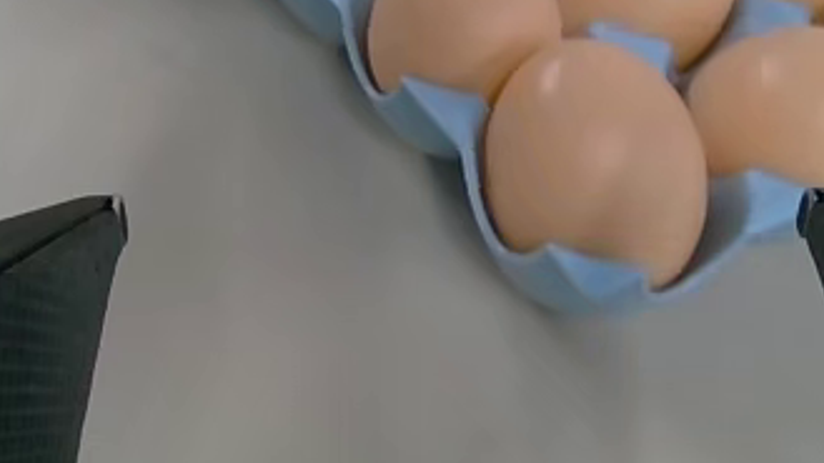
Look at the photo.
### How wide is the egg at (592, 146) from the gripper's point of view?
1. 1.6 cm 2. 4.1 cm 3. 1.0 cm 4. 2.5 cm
2

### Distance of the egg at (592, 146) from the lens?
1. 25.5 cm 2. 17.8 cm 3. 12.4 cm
2

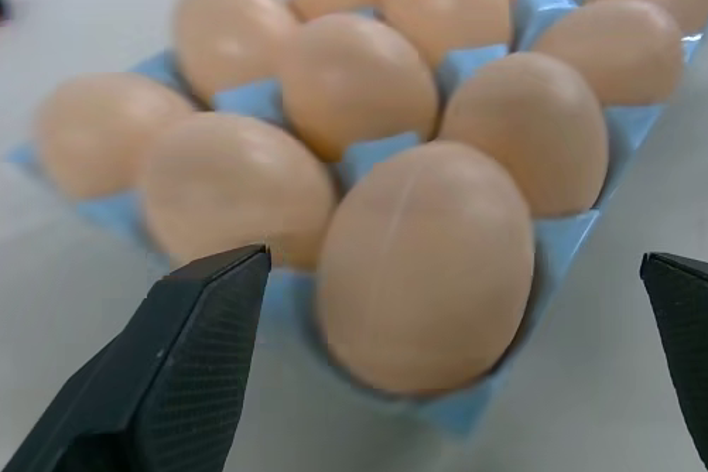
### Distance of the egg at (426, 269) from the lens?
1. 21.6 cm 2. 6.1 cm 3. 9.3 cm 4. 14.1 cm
3

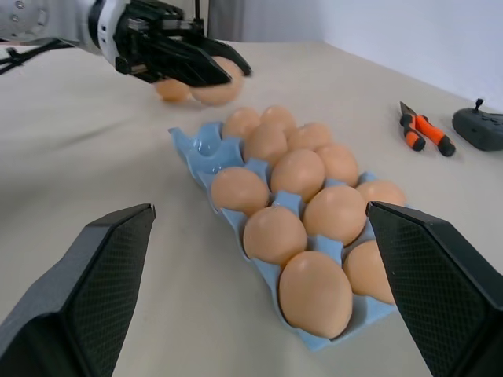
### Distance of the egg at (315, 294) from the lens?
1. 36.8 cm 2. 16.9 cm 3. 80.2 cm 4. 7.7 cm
2

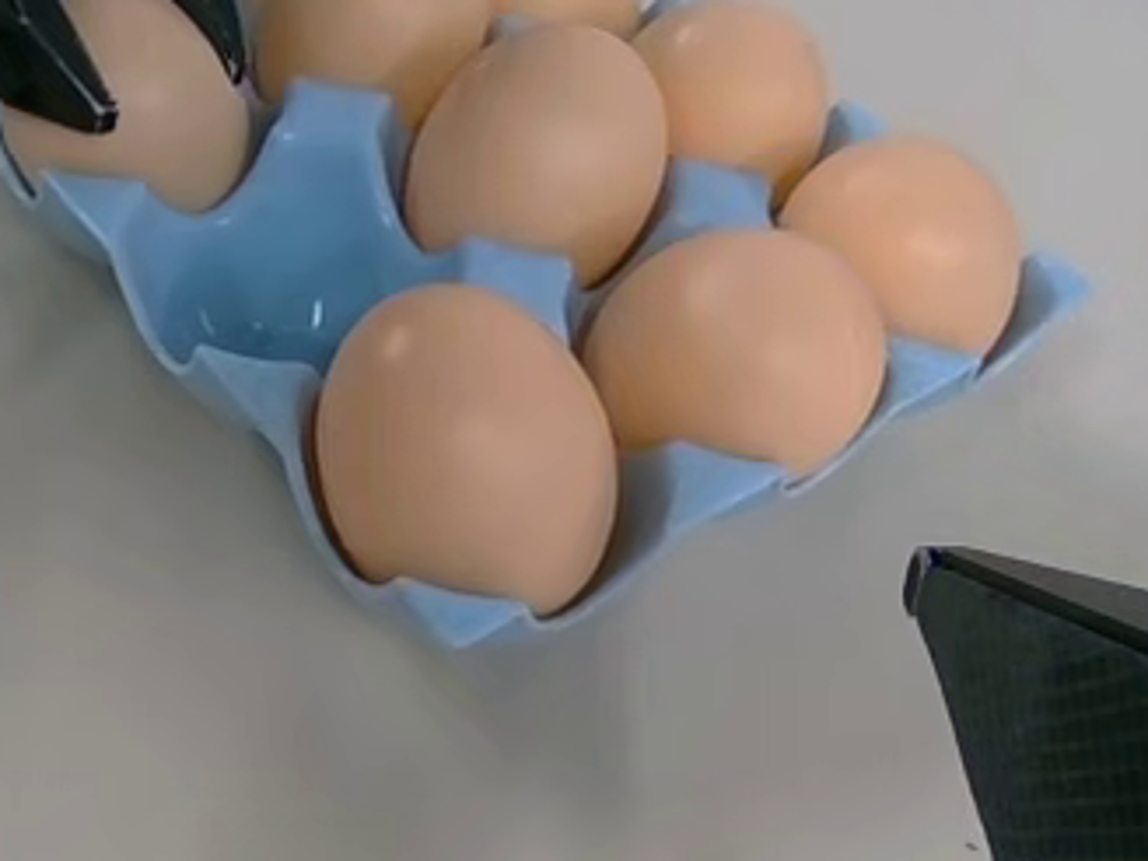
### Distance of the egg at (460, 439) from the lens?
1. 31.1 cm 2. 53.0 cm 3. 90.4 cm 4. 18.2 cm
4

